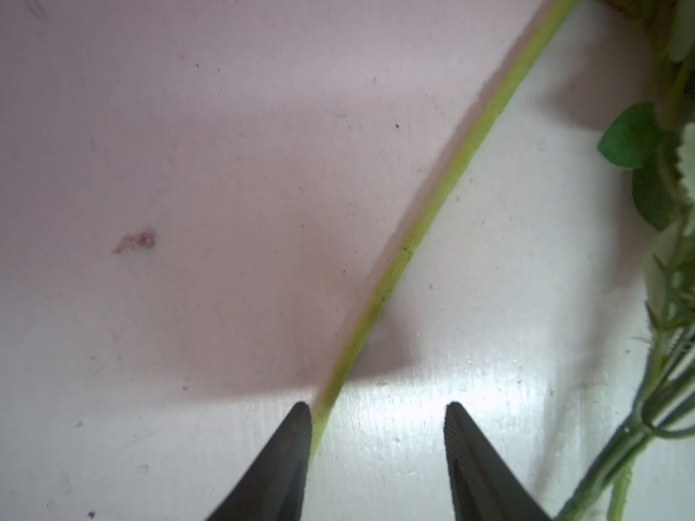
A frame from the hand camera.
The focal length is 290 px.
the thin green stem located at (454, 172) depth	4.0 inches
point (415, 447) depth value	4.7 inches
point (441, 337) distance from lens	4.4 inches
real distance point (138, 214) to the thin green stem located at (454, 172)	4.4 inches
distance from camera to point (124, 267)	4.4 inches
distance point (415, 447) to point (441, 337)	1.8 inches
